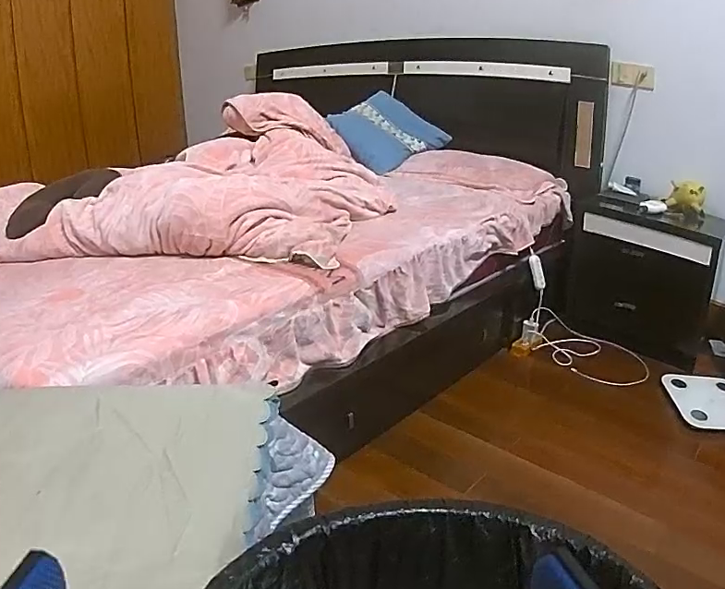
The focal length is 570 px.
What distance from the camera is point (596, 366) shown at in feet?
5.63

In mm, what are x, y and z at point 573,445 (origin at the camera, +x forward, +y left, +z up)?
(1341, -548, -363)

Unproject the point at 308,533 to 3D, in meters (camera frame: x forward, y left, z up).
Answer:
(0.391, 0.038, -0.175)

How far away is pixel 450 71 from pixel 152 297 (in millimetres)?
1802

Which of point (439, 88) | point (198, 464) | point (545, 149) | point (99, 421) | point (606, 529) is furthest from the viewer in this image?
point (439, 88)

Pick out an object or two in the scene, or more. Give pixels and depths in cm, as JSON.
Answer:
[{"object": "black liner", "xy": [482, 534], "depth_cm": 40.9}, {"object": "beige cloth", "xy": [75, 480], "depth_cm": 47.2}]

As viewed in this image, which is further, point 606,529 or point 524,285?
point 524,285

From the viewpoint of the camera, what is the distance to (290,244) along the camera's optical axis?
48.27 inches

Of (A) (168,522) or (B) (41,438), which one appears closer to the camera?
(A) (168,522)

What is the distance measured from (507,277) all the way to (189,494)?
1386mm

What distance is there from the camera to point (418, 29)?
95.10 inches

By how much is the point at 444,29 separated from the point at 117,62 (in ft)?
6.99

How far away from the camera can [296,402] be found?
3.566ft

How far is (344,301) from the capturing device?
1.20 m

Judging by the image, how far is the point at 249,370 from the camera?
1.01 meters

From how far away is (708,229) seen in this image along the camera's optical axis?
63.08 inches

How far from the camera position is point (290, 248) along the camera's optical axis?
1223 millimetres

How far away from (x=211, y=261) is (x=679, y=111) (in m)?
1.74
